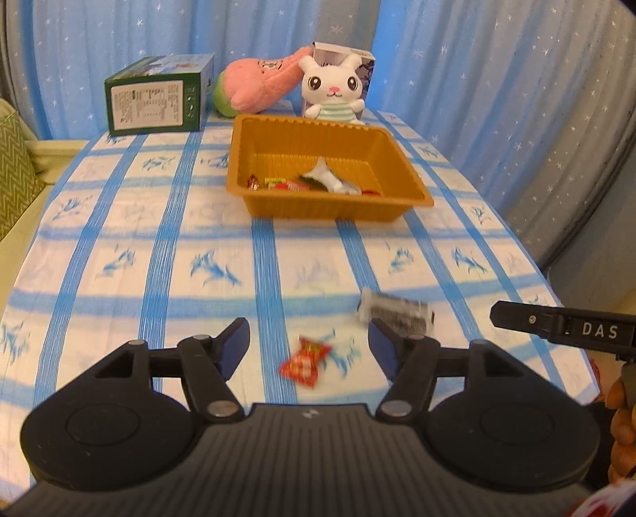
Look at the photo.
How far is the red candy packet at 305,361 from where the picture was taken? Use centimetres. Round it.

About 25 centimetres.

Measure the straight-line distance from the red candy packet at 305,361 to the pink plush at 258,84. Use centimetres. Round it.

About 54 centimetres.

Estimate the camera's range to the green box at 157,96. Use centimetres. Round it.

About 45 centimetres.

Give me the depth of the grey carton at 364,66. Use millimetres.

About 543 millimetres.

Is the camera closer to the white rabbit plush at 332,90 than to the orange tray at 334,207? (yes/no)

No.

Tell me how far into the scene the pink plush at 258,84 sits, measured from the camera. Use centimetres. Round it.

About 54 centimetres.

